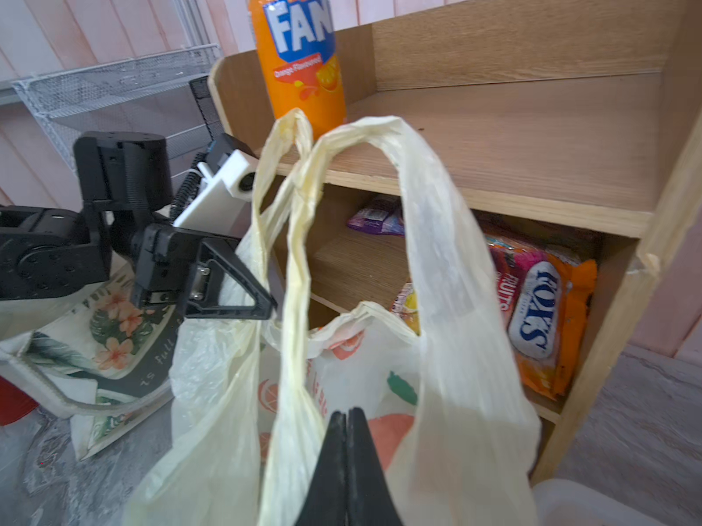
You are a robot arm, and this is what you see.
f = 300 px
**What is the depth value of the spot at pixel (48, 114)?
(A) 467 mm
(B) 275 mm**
A

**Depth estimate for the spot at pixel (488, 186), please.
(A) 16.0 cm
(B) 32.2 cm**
A

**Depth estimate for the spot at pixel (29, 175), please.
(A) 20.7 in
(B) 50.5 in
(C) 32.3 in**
A

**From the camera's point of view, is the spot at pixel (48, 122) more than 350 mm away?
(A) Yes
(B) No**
A

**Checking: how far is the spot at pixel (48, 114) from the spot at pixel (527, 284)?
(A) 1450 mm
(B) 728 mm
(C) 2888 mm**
B

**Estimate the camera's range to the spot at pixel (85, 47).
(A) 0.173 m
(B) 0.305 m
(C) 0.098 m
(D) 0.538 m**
D

